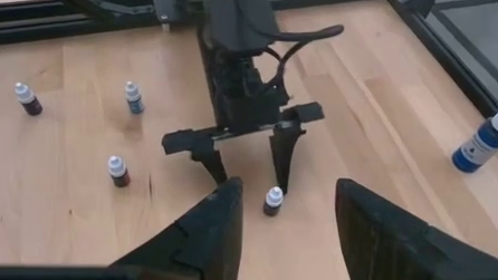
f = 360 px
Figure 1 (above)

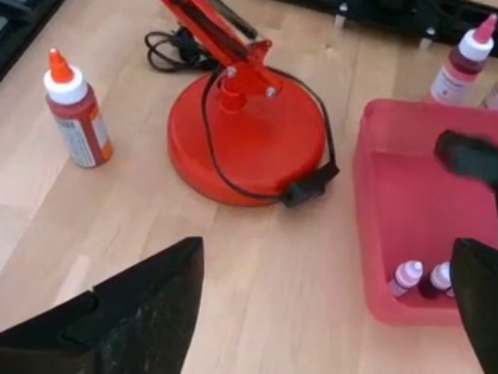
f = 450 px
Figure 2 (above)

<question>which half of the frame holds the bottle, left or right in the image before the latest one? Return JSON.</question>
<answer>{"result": "right"}</answer>
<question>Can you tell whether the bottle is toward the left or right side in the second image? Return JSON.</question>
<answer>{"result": "left"}</answer>
